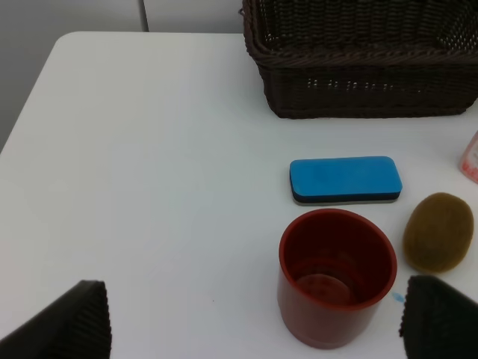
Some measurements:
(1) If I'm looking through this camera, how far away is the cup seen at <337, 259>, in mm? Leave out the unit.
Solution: 403
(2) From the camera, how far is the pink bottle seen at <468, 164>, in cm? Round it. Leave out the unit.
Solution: 50
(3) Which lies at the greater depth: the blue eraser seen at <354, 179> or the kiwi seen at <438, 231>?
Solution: blue eraser
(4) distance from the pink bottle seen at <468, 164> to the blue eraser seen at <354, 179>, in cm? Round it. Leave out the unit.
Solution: 13
